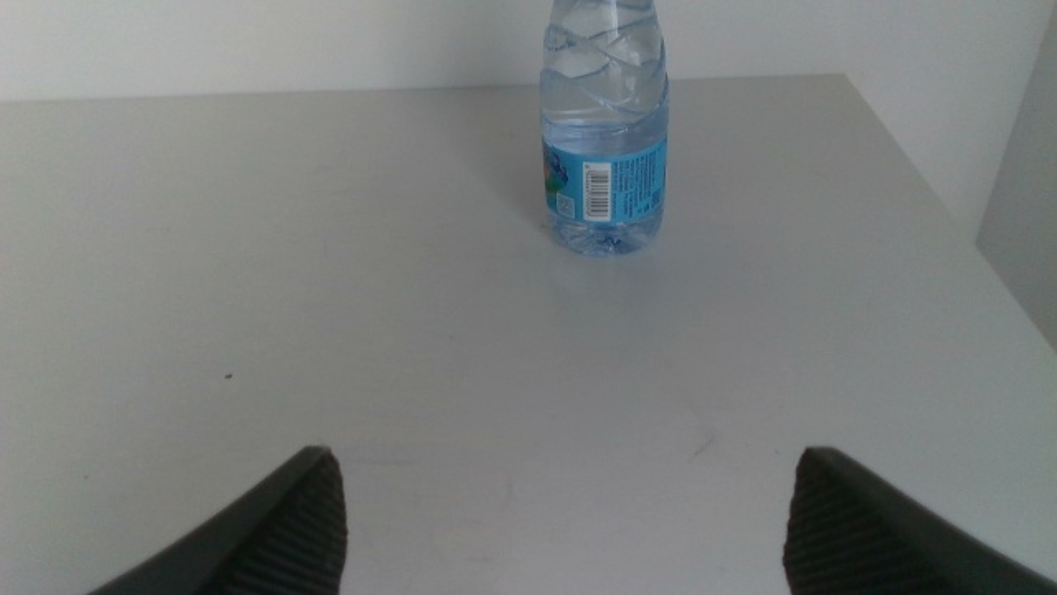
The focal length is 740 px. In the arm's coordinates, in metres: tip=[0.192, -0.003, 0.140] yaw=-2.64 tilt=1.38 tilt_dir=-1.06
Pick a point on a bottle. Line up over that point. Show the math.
Bottle: pixel (606, 149)
Going straight down, the gripper lands: below the picture
Gap right in the picture ≈ 0.031 m
Gap up in the picture ≈ 0.273 m
Picture right, in the arm's axes = (cos(yaw), sin(yaw)) = (cos(-2.64), sin(-2.64)) = (-0.877, -0.481)
Picture up, in the arm's axes = (-sin(yaw), cos(yaw)) = (0.481, -0.877)
Move = gap right × picture right + gap up × picture up = 0.031 × (-0.877, -0.481) + 0.273 × (0.481, -0.877) = (0.104, -0.254) m
Goal = tip + move = (0.192, -0.003) + (0.104, -0.254) = (0.296, -0.257) m
Distance to move = √(0.104² + (-0.254)²) = 0.274 m
Lined up already (within 0.02 m)? 0.274 ≥ 0.02, so no
